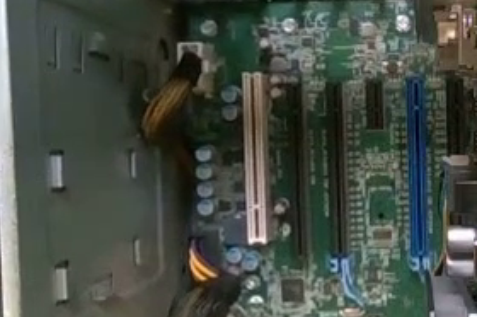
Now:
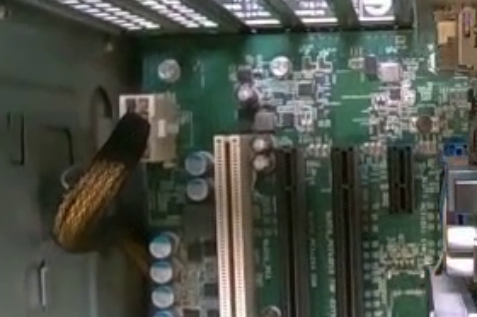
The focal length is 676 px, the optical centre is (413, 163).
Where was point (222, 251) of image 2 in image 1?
[247, 156]
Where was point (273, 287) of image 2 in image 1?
[283, 184]
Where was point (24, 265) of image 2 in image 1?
[122, 148]
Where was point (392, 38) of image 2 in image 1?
[369, 5]
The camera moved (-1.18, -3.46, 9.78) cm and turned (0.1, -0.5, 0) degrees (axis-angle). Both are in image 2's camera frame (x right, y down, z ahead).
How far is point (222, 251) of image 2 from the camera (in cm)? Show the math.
Match in image 1: (247, 156)
Lens distortion: small
Corrected for the turn = (247, 156) rotated by (-0.1, 0.5, 0) degrees = (253, 157)
Parallax in y = 157 - 251 = -94 px
Pixels from centre = 157 - 163 = -6 px
Depth = (focal length · move down - pixels from centre · move ahead) / parallax = (676 · (-3.46) - (-6) · 9.78) / (-94) = (-2338.96 - (-58.68)) / (-94) = -2280.28 / (-94) = 24.3 cm
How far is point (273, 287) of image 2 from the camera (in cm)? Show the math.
Match in image 1: (283, 184)
Lens distortion: small
Corrected for the turn = (283, 184) rotated by (-0.1, 0.5, 0) degrees = (289, 185)
Parallax in y = 185 - 287 = -102 px
Pixels from centre = 185 - 163 = 22 px
Depth = (focal length · move down - pixels from centre · move ahead) / parallax = (676 · (-3.46) - 22 · 9.78) / (-102) = (-2338.96 - 215.16) / (-102) = -2554.12 / (-102) = 25.0 cm
